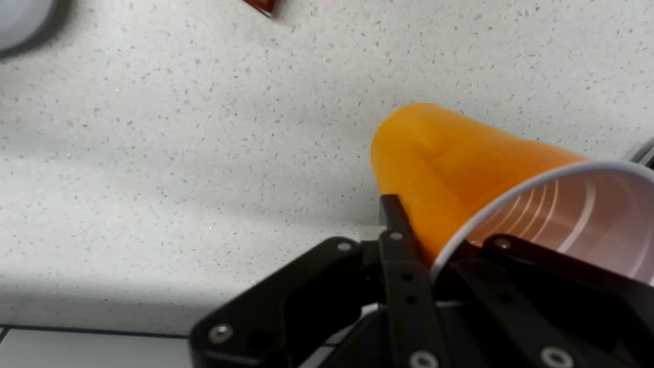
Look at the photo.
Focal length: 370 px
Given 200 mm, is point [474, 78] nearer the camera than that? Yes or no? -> no
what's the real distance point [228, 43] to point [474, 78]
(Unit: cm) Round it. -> Around 17 cm.
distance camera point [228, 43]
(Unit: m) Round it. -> Point [228, 43] sits about 0.23 m away.
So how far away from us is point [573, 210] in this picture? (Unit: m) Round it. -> 0.17 m from the camera.
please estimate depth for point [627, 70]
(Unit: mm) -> I'd estimate 269 mm.
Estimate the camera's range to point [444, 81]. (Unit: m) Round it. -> I'd say 0.26 m.
